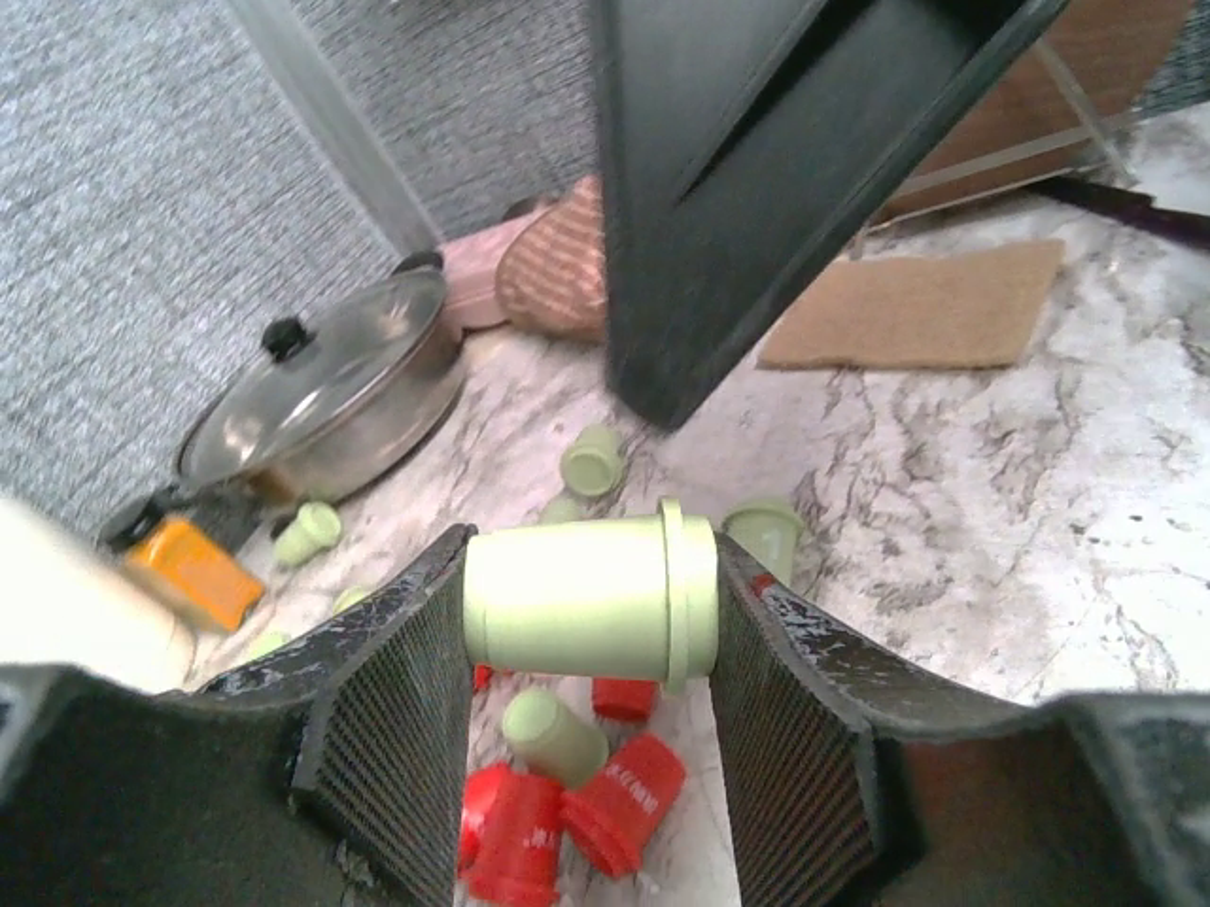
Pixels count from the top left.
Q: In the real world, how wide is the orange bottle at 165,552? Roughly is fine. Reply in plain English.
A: It measures about 50 mm.
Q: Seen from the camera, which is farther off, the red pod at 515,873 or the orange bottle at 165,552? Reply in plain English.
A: The orange bottle is further.
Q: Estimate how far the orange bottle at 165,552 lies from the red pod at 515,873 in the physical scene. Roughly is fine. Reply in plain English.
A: Estimated: 360 mm.
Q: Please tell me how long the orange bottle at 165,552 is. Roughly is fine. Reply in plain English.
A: About 110 mm.
